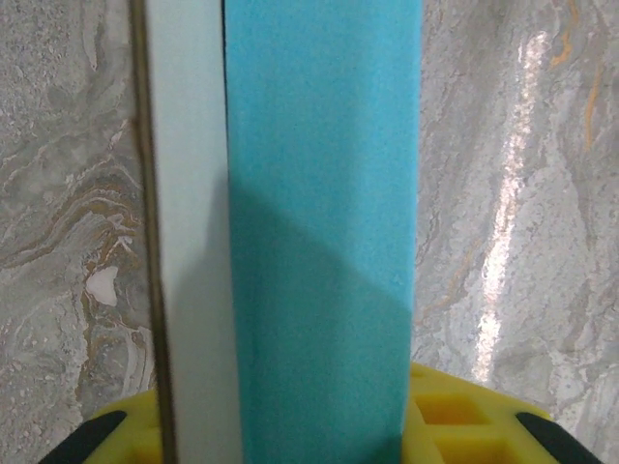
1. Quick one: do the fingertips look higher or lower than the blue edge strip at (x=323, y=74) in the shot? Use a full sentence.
The fingertips are lower in the shot.
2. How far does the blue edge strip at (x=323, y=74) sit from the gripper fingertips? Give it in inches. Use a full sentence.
The straight-line distance between the gripper tips and the blue edge strip at (x=323, y=74) is 2.7 in.
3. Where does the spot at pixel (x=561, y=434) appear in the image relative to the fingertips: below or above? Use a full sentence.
In the image, the spot at pixel (x=561, y=434) is below the fingertips.
